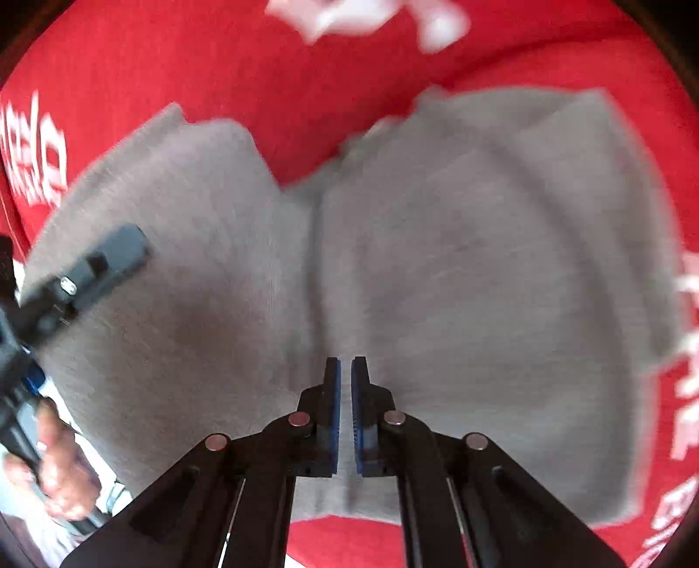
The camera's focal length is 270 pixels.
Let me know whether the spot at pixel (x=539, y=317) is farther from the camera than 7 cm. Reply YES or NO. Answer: YES.
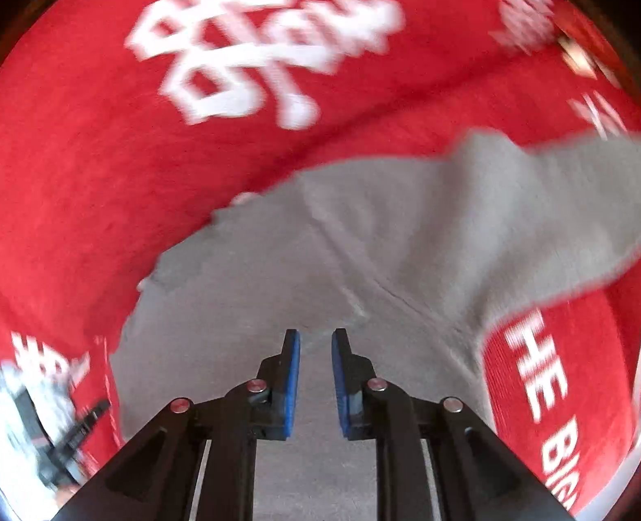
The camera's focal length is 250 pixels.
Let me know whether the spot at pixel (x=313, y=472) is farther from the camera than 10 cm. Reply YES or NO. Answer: YES.
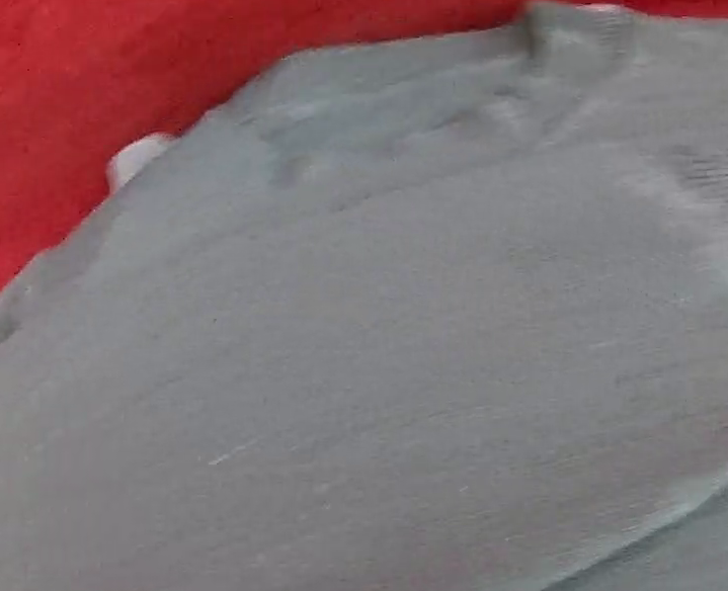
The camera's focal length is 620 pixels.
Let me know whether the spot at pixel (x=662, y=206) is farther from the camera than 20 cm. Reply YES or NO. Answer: NO.
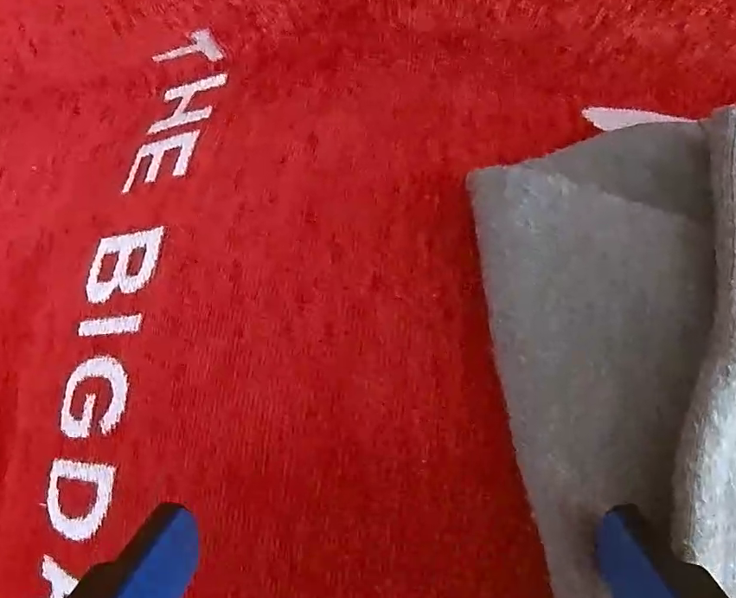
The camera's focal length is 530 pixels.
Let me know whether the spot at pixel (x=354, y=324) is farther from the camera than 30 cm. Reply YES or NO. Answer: NO.
